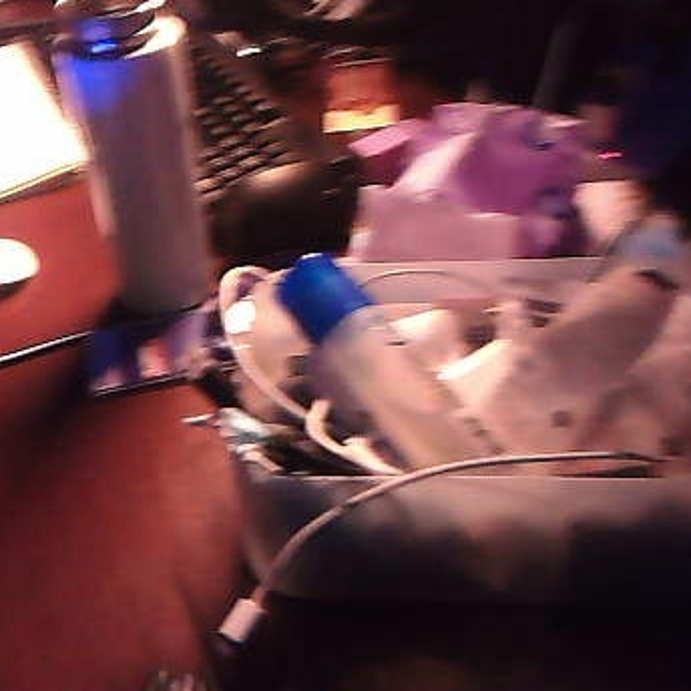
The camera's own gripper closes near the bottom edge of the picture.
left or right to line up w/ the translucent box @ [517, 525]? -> Right.
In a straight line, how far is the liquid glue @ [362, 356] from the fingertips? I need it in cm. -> Around 32.8 cm.
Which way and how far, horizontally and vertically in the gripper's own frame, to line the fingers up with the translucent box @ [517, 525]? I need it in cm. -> 10.8 cm to the right and 18.4 cm down.
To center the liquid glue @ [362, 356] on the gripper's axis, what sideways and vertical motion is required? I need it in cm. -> 4.7 cm to the right and 14.7 cm down.
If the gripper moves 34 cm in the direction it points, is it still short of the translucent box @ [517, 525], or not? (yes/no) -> No.
